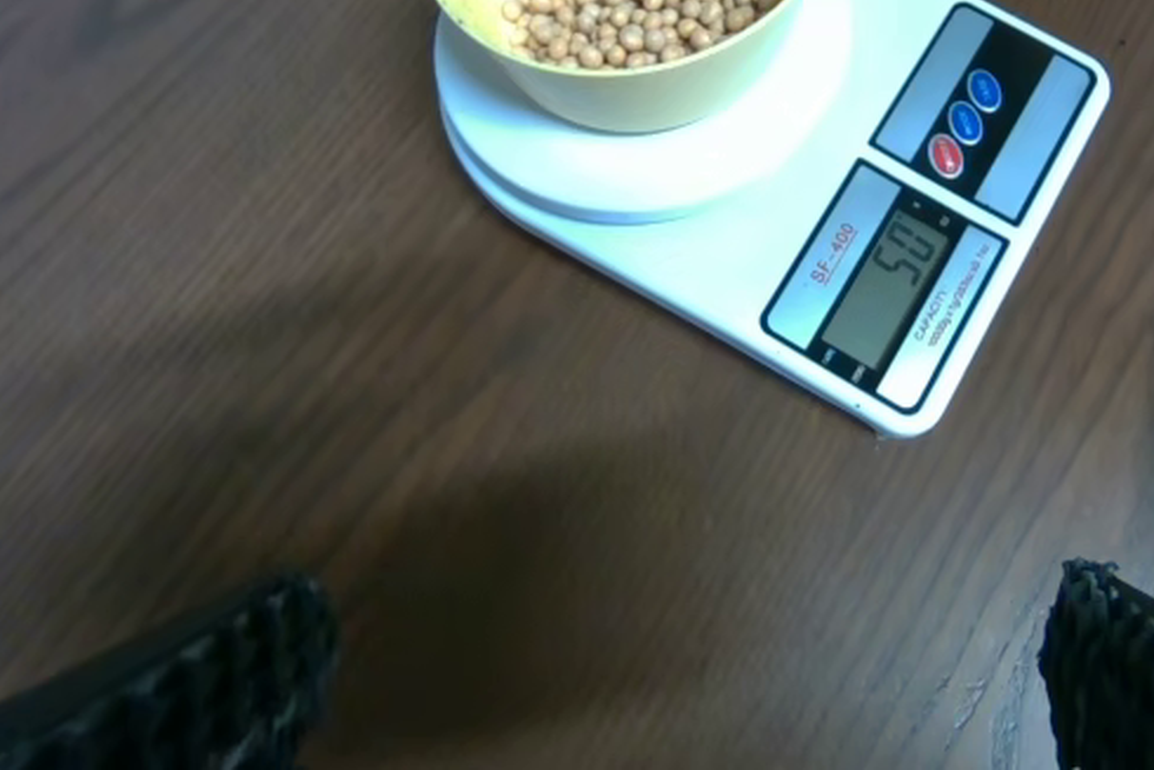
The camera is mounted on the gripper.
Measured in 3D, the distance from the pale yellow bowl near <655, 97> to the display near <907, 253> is 9 cm.
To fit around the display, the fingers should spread 2 cm.
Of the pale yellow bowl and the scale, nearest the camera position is the pale yellow bowl.
